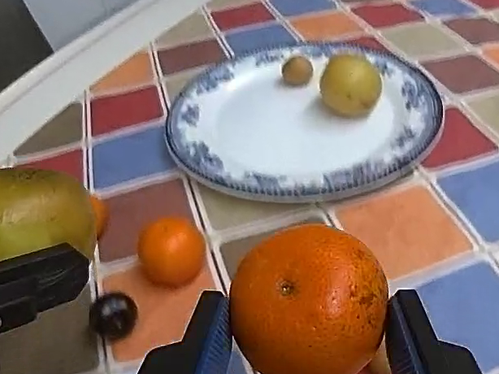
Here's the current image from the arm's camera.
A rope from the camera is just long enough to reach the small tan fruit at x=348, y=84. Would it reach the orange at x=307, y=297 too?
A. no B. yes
B
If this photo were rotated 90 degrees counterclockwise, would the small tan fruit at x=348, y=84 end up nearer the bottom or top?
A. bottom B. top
B
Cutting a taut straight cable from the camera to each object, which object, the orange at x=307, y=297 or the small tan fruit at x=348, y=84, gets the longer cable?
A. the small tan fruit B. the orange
A
